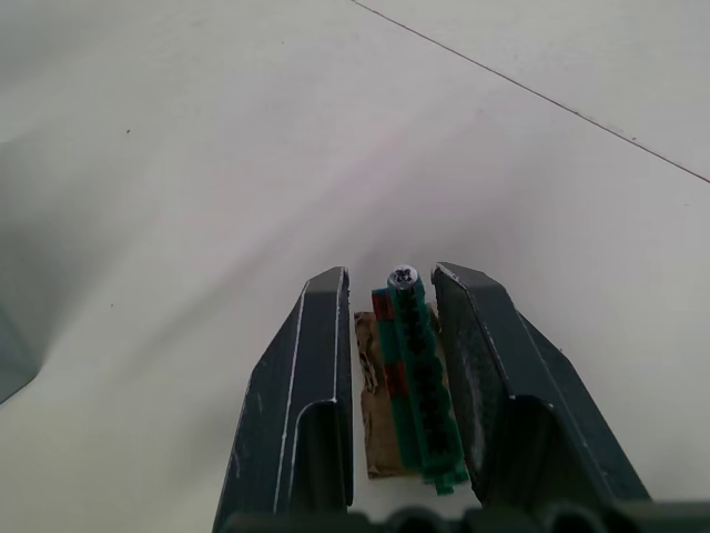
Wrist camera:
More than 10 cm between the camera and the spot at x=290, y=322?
No.
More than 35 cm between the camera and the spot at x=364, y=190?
No.
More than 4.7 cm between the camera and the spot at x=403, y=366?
Yes.
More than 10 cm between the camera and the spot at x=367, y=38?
Yes.
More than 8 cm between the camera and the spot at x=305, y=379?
No.
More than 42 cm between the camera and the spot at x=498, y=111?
No.
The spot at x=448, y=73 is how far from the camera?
Around 19.9 cm.
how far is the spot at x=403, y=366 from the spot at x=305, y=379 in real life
Around 4.2 cm.
